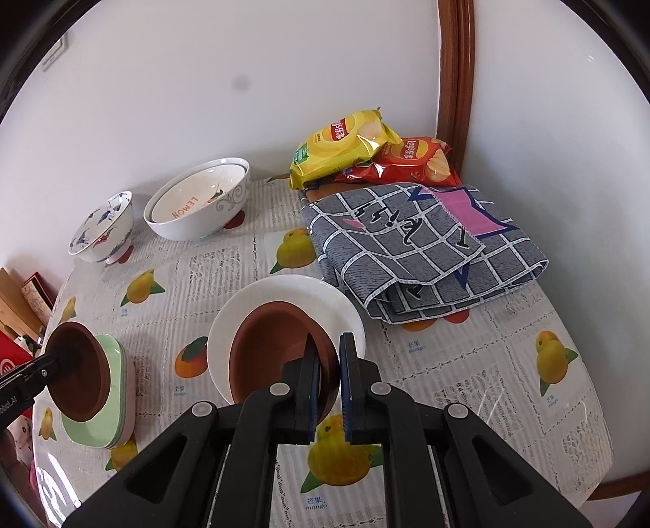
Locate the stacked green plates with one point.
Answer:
(118, 406)

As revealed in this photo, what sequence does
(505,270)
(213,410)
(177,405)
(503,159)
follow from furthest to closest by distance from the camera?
(503,159)
(505,270)
(177,405)
(213,410)

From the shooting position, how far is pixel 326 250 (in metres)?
0.251

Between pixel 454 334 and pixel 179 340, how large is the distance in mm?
302

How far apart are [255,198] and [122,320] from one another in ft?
0.995

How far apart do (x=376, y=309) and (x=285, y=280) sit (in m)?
0.085

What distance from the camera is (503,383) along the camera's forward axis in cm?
18.6

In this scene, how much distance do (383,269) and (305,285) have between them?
67 millimetres

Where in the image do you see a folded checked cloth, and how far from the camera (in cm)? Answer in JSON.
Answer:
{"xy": [422, 248], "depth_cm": 26.7}

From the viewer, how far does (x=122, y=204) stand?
15.01 inches

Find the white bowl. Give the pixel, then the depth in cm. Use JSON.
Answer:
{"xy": [284, 293], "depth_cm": 21.7}

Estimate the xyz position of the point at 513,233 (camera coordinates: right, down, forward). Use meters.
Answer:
(0.230, -0.055, 0.250)

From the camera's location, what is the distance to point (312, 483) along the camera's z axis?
0.152 metres

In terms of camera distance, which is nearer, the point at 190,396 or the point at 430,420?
the point at 430,420

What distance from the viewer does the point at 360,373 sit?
0.089 metres

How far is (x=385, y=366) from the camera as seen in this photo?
216 millimetres

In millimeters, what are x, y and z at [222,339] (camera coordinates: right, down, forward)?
(-88, 51, 185)

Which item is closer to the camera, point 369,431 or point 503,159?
point 369,431

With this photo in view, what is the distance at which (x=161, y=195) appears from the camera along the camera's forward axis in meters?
0.368

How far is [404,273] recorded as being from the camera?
0.220 m
